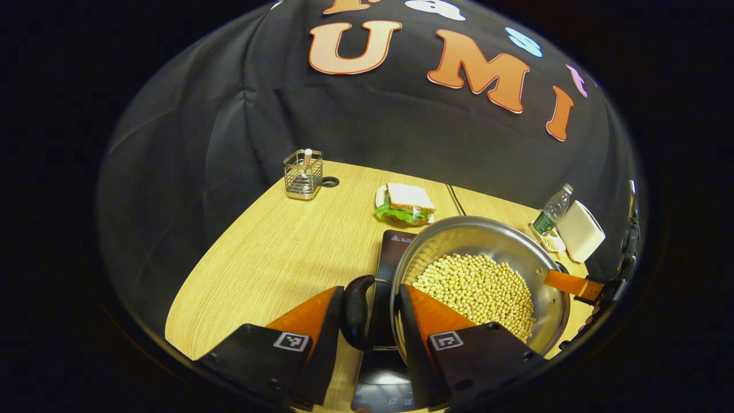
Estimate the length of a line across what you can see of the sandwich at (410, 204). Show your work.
Real size ≈ 14.2 cm
Endpoints: (375, 199), (435, 209)
Size in the image = sqrt((435 - 375)^2 + (209 - 199)^2) = 61 px
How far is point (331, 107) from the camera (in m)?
0.538
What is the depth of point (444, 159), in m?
0.590
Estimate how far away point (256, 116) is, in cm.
50.6
